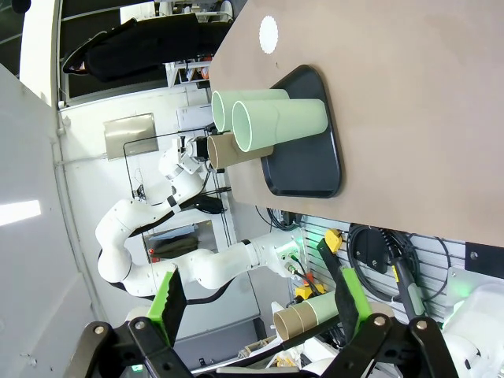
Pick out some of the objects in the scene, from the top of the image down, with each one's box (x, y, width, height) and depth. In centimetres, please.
white round paper: [259, 16, 20, 38]; 61.0 cm
black tray: [261, 65, 81, 133]; 59.1 cm
light green cup: [211, 89, 78, 43]; 53.3 cm
light green cup: [232, 99, 96, 53]; 43.4 cm
brown cardboard cup: [207, 133, 66, 36]; 66.8 cm
light green cup: [306, 291, 32, 33]; 70.6 cm
brown cardboard cup: [292, 302, 25, 30]; 68.9 cm
brown cardboard cup: [273, 308, 30, 33]; 67.2 cm

